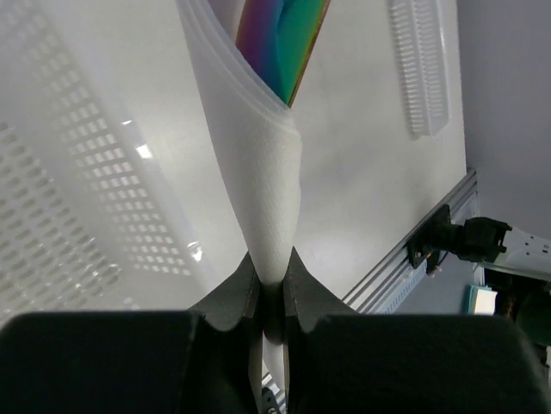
How far is the point at 449,68 from me, looking through this camera?
A. 115 cm
B. 50 cm
C. 76 cm
C
Distance between the rolled paper napkin located at 263,172 and the spoon located at 283,42 please
3 cm
Find the distance between the rolled paper napkin located at 263,172 and the camera.
A. 2 cm
B. 1 cm
C. 8 cm
D. 4 cm
C
Please report the distance between the lens and the white plastic basket located at 77,198.
A. 29 cm
B. 60 cm
A
Is the point at 176,130 less than 18 cm away from where the picture was taken?
A. No
B. Yes
A
How far are the point at 45,131 and the white plastic basket located at 77,198 from each other?
A. 6 cm
B. 3 cm
A
Where along the depth axis is the spoon located at 283,42, counting from the camera?
A. 8 cm
B. 5 cm
A
Which of the point at 491,119 and the point at 45,131 is at the greater distance from the camera?
A. the point at 491,119
B. the point at 45,131
A
